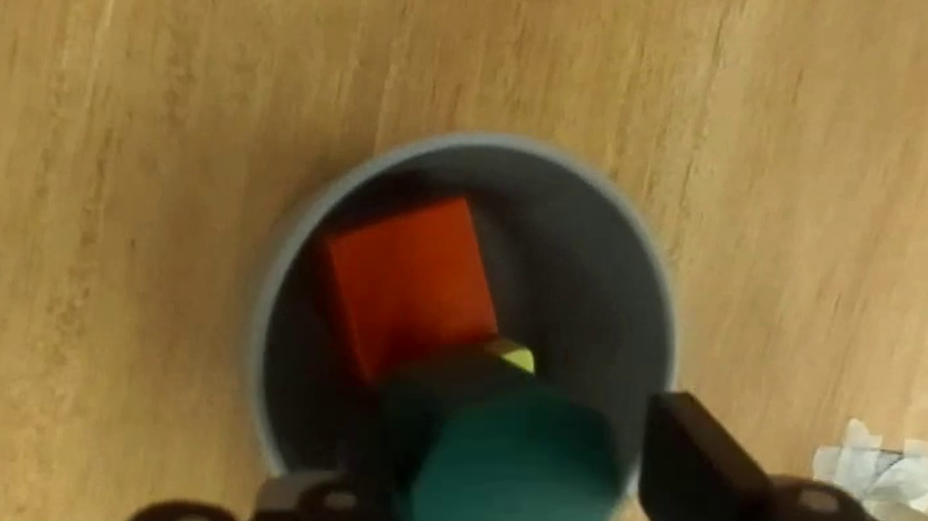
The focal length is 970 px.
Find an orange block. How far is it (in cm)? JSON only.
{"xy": [404, 262], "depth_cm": 20.5}
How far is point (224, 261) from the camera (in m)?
0.23
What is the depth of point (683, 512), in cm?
15.2
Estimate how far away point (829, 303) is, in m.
0.27
